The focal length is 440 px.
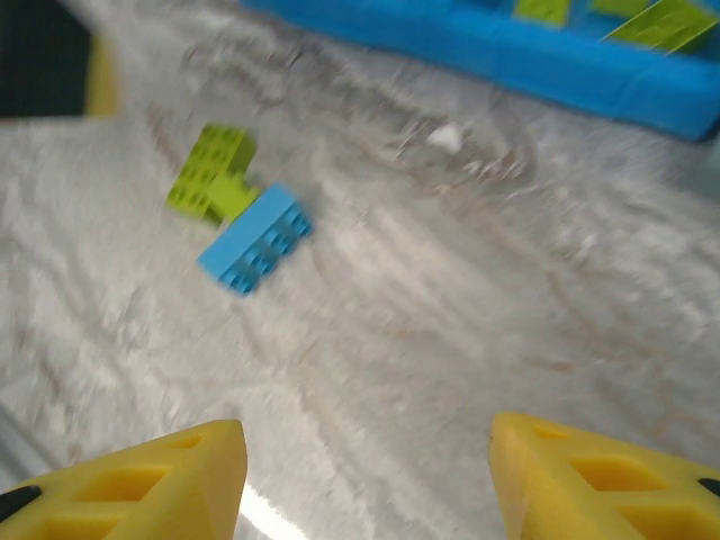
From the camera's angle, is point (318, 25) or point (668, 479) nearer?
point (668, 479)

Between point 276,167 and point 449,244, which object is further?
point 276,167

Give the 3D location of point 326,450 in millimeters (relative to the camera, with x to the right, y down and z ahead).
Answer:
(-18, 94, 228)

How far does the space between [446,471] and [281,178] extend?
20.0 cm

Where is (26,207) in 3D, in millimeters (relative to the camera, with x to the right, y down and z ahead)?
(-251, -47, 326)

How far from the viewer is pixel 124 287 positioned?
11.23 inches

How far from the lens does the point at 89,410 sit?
26.1 cm

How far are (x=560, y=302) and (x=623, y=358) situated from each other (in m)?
0.039

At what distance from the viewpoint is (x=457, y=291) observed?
0.242 metres

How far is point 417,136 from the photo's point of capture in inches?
11.01

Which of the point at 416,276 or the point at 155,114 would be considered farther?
the point at 155,114

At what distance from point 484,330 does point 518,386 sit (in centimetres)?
3.2

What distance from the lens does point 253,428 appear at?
0.239m

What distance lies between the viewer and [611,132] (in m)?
0.255

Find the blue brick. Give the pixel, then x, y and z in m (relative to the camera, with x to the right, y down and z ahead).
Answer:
(257, 239), at (-0.057, -0.017, 0.241)

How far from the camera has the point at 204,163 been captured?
0.923 ft

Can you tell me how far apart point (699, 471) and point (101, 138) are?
390 millimetres

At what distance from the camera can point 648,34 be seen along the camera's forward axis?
0.243 meters
